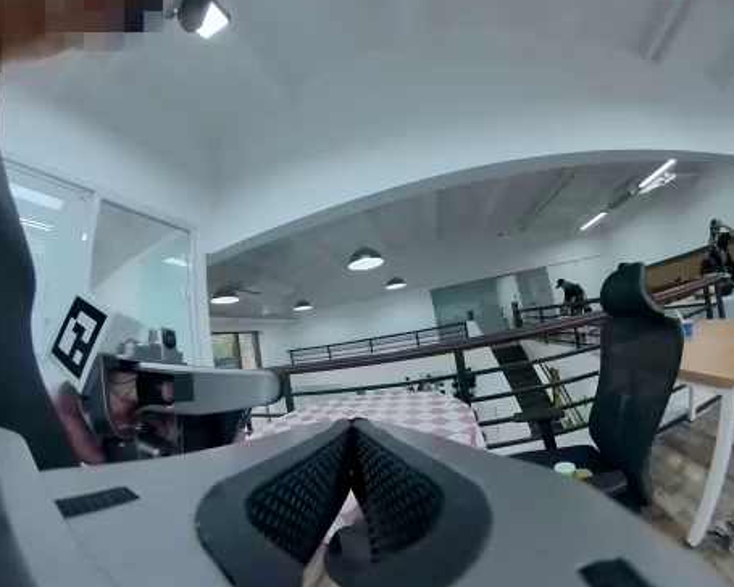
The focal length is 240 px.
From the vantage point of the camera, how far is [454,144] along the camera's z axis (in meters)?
1.62

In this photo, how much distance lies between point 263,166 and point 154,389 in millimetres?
2460

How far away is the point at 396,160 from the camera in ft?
5.63

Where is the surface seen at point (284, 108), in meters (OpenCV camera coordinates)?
(-0.809, -1.873, 2.032)

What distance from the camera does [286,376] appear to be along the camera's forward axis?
1.83 m

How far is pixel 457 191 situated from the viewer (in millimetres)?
4444

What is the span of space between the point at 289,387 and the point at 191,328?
3.260ft

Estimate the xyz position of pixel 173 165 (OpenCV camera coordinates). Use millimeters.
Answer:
(-1724, -1172, 1669)

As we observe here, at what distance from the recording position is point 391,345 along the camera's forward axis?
22.542ft

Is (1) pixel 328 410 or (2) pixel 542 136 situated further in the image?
(2) pixel 542 136

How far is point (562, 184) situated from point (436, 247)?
353.2 cm

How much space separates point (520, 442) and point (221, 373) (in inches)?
74.68

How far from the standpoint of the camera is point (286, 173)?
77.70 inches

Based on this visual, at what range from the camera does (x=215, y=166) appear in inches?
86.63

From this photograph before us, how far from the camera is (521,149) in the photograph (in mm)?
1477

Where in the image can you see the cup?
[567, 468]

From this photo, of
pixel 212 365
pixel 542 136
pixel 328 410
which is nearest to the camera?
pixel 328 410

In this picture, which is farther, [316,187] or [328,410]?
[316,187]
